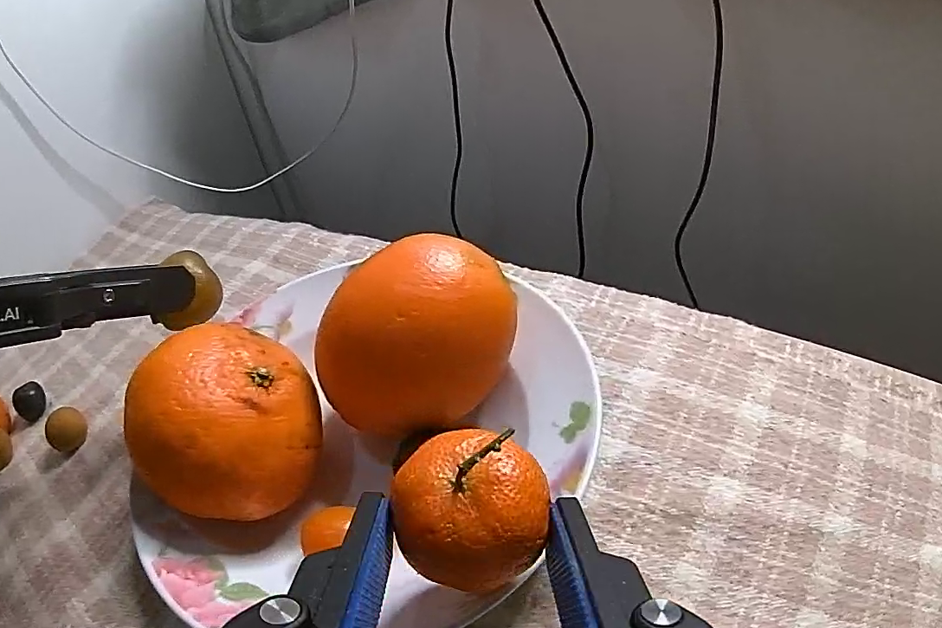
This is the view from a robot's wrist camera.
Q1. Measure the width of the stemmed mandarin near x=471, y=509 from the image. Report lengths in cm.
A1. 3.4 centimeters

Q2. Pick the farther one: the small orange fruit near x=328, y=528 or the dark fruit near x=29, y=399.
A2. the dark fruit

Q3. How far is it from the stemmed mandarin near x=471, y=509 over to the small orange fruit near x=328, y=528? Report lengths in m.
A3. 0.073 meters

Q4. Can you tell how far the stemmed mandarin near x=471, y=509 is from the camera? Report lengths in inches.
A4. 4.1 inches

